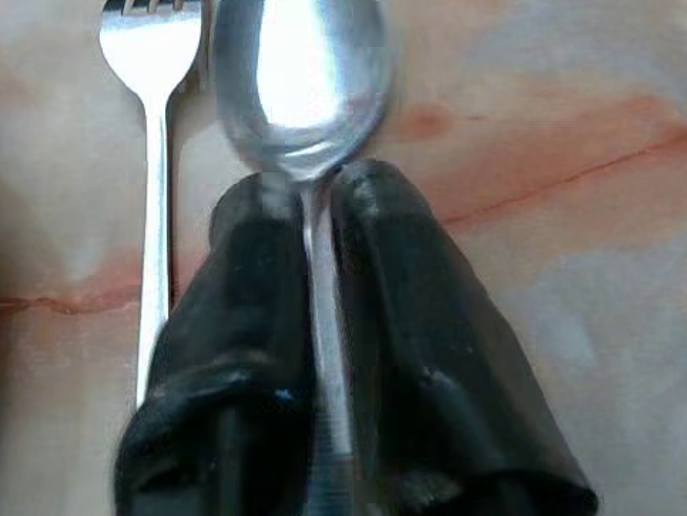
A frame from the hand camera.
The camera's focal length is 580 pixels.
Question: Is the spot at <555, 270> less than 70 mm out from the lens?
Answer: No.

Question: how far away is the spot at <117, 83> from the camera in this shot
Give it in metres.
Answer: Approximately 0.137 m.

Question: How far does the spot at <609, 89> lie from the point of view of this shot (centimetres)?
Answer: Approximately 13.5 cm.

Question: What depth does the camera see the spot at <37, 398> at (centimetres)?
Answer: Approximately 10.1 cm.

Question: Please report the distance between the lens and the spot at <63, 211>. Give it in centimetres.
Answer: Approximately 12.1 cm.

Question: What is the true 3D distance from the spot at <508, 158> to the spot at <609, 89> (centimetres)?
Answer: Approximately 3.2 cm.

